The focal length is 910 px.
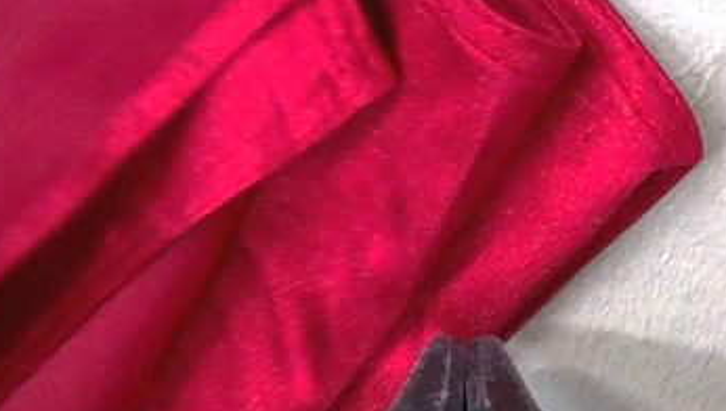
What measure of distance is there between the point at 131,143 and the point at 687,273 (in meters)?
0.113

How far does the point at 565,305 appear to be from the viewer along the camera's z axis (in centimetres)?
15.7

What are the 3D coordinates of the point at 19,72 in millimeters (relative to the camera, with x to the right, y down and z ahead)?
(-73, -28, 208)

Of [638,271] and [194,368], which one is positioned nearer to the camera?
[638,271]

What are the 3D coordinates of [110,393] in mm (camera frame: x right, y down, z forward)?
(-53, 40, 198)

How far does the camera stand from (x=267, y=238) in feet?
0.587

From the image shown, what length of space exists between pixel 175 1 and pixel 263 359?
0.072 meters

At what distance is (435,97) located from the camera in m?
0.159

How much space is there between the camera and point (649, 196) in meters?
0.145

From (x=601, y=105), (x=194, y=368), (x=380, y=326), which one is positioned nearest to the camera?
(x=601, y=105)

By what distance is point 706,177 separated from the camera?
0.143 metres

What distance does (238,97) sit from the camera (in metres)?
0.178

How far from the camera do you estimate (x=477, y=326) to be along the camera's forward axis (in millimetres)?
161

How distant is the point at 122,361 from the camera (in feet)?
0.641

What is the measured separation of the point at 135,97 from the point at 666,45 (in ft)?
0.345

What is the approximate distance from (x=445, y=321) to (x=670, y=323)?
0.040m

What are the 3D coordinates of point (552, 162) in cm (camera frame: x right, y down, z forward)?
(3.2, -0.7, 15.2)

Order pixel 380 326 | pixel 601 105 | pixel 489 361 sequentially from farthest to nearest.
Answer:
pixel 380 326
pixel 601 105
pixel 489 361

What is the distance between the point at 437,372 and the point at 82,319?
107 millimetres

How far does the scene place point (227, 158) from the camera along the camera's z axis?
18.0 centimetres

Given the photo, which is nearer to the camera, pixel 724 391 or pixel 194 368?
pixel 724 391

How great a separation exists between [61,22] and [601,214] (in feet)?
0.396

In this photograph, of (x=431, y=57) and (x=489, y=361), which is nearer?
(x=489, y=361)
